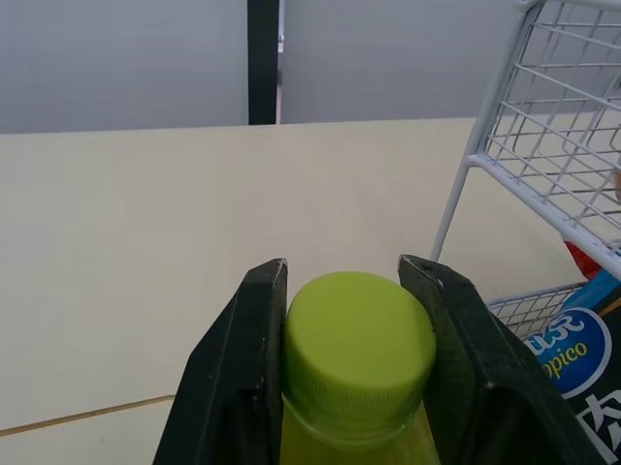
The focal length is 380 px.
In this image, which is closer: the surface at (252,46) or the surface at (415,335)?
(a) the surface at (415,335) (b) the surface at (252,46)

(a) the surface at (415,335)

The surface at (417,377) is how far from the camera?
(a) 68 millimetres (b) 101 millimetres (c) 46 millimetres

(a) 68 millimetres

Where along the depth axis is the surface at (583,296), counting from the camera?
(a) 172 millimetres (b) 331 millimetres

(a) 172 millimetres

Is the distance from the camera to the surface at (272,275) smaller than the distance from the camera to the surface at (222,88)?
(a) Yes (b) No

(a) Yes

